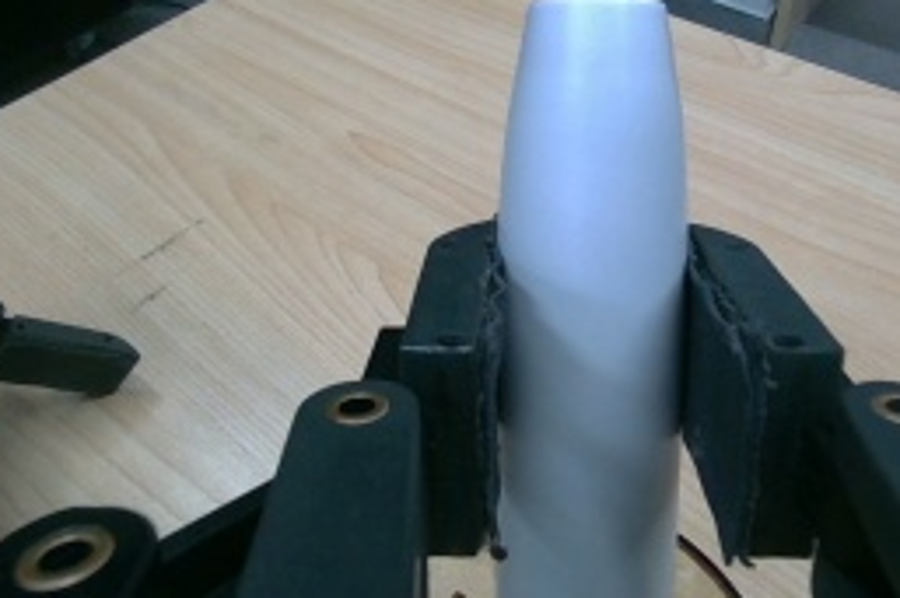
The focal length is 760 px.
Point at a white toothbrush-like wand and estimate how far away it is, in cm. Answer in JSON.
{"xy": [590, 253], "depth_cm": 8.8}
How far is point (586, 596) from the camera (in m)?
0.094
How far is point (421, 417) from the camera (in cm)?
7.0
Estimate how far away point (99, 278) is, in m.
0.307
